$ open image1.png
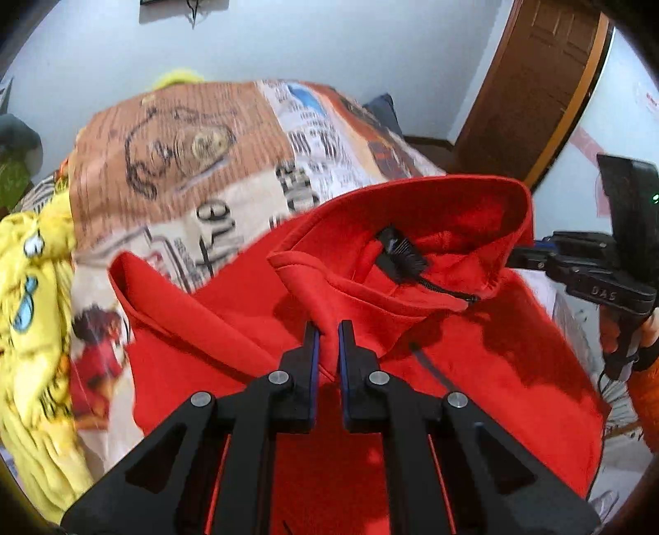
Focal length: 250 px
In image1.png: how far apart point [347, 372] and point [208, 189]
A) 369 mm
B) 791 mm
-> A) 369 mm
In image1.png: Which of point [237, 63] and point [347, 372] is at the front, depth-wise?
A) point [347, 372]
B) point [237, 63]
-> A) point [347, 372]
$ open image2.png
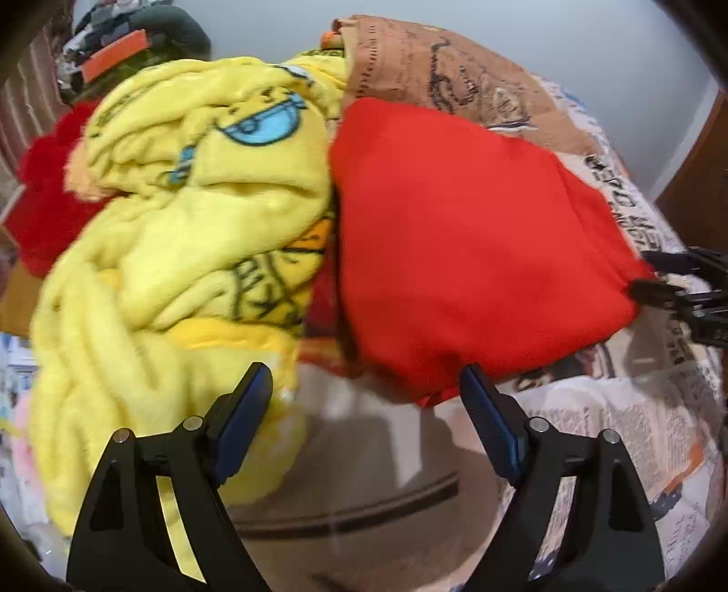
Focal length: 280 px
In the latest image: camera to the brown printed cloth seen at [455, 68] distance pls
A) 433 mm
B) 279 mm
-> B) 279 mm
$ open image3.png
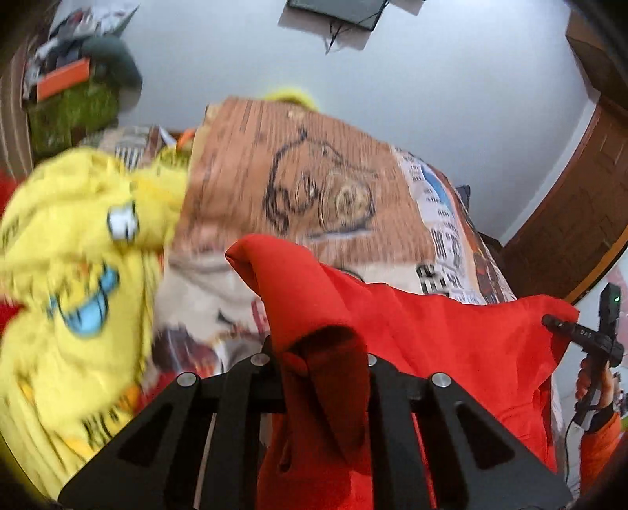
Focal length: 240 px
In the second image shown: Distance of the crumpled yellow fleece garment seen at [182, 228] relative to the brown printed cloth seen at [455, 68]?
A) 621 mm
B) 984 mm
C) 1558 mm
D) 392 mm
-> D) 392 mm
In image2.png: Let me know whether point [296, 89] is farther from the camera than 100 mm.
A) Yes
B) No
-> A) Yes
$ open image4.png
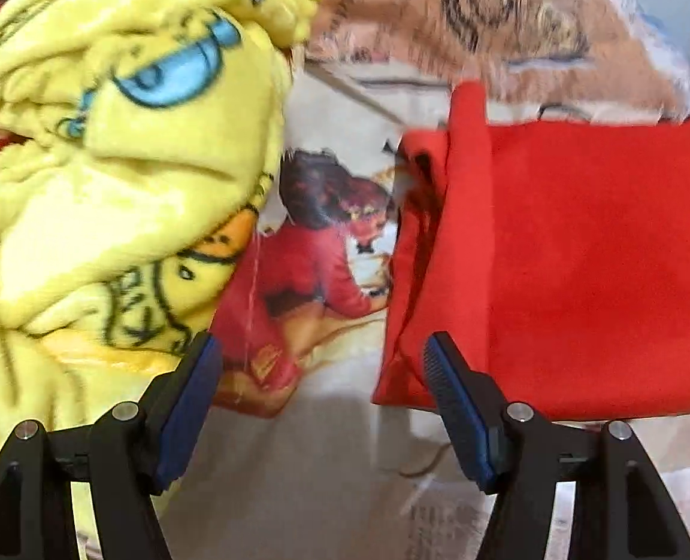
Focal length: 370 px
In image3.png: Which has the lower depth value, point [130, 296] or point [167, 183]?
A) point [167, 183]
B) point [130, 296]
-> B) point [130, 296]
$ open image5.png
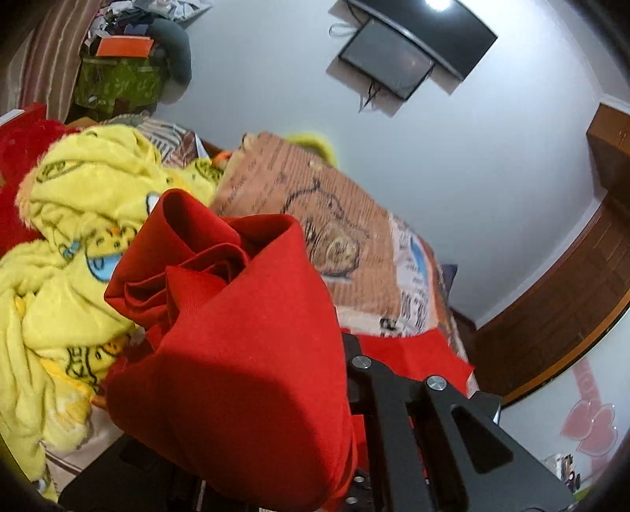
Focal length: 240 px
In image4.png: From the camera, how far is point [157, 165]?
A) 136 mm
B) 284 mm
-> A) 136 mm
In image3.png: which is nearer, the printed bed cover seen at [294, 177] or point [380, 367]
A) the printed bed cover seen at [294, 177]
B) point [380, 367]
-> B) point [380, 367]
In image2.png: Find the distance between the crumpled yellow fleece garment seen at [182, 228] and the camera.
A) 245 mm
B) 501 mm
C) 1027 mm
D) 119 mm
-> D) 119 mm
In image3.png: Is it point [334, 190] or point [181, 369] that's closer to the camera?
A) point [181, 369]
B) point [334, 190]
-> A) point [181, 369]
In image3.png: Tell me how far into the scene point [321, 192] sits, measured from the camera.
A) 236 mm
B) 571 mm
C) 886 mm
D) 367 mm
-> D) 367 mm
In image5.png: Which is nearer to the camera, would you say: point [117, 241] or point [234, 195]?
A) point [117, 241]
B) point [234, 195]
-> A) point [117, 241]
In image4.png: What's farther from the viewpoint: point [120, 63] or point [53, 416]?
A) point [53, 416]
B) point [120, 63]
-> B) point [120, 63]
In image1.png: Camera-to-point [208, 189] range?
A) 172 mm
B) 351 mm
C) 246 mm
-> B) 351 mm
